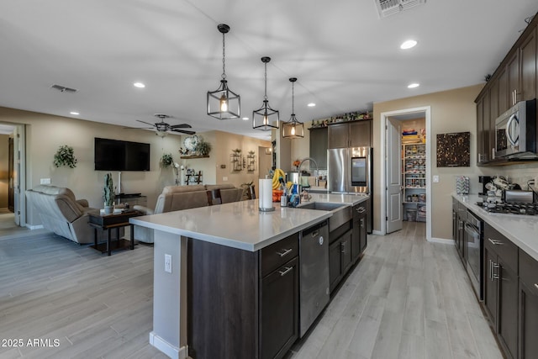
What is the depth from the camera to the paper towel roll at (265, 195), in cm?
221.3
